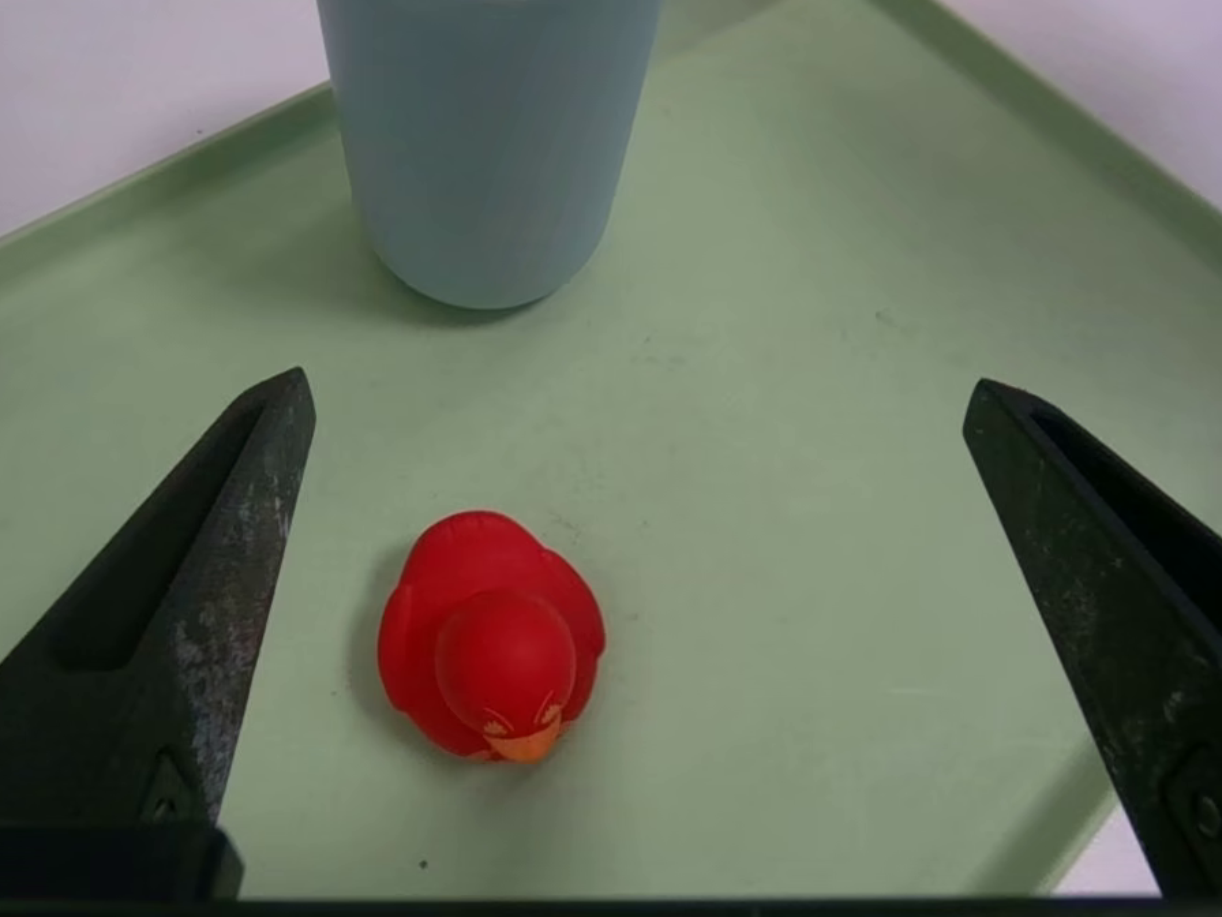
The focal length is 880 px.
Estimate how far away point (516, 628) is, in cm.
15.8
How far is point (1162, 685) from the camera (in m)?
0.082
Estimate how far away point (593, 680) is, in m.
0.197
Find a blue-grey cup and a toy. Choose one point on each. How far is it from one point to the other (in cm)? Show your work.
Blue-grey cup: pixel (488, 27), depth ≈ 14.7 cm
Toy: pixel (494, 632), depth ≈ 15.8 cm
Offset in the image plane ≈ 10.4 cm
Depth offset = 15.8 - 14.7 = 1.1 cm
Distance = √(offset in the image plane² + depth offset²) = √(10.4² + 1.1²) = 10.5 cm
